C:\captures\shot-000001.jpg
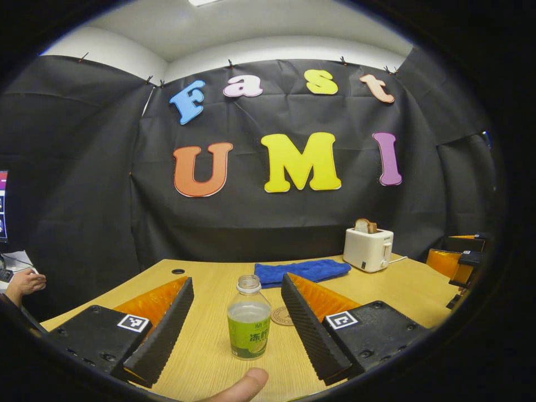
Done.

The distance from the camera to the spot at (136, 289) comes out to 361 millimeters.
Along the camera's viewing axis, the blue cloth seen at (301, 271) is 539 millimeters out.
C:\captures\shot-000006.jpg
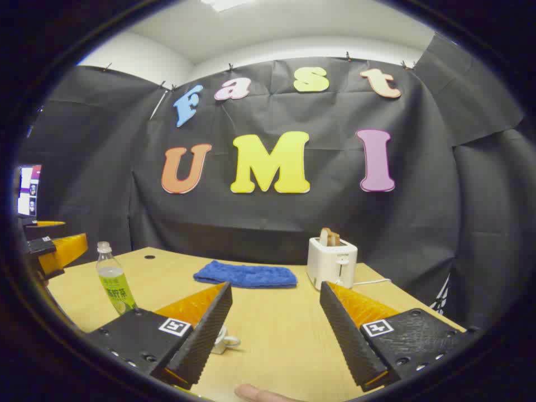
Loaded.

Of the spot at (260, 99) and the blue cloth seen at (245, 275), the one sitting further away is the spot at (260, 99).
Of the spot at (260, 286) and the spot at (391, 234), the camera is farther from the spot at (391, 234).
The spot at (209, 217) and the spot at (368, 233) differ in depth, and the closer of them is the spot at (368, 233).
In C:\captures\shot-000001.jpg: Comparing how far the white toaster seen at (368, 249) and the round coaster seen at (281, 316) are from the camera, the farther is the white toaster.
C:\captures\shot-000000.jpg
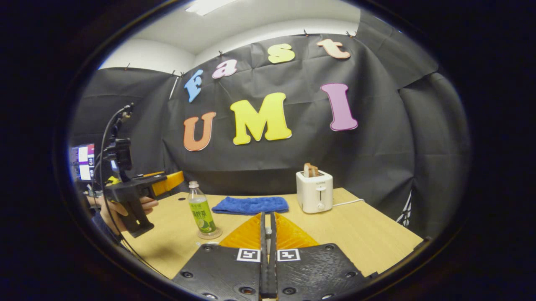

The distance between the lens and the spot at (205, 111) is 845 millimeters.
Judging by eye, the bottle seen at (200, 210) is 311 millimeters from the camera.
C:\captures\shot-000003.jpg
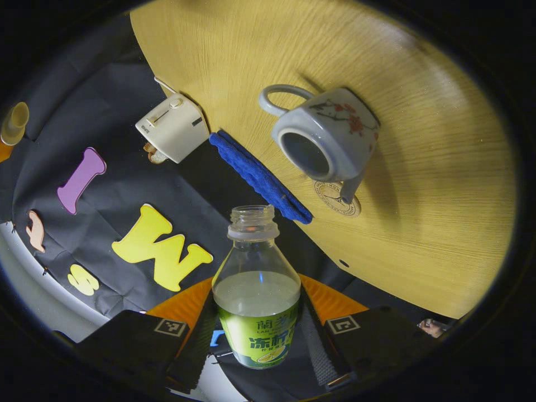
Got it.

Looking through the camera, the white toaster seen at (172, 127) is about 334 millimeters away.
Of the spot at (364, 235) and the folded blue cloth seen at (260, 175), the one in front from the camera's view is the spot at (364, 235).
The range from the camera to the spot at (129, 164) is 476 millimeters.
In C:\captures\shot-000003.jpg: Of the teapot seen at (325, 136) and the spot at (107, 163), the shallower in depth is the teapot seen at (325, 136).
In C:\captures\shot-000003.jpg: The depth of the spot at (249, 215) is 102 millimeters.
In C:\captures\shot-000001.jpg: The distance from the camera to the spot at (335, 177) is 736 millimeters.
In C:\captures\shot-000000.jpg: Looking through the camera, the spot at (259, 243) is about 78 millimeters away.
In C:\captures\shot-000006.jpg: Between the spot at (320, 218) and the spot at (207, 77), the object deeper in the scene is the spot at (207, 77).
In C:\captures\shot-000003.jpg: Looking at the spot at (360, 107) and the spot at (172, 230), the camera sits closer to the spot at (360, 107).
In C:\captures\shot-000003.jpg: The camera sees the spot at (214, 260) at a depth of 596 millimeters.
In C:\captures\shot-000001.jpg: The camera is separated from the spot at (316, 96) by 758 millimeters.
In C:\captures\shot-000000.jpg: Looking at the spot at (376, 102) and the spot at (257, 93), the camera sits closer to the spot at (376, 102).
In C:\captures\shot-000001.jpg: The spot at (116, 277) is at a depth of 529 millimeters.
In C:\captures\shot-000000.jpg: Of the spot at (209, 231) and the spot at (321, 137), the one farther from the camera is the spot at (321, 137).
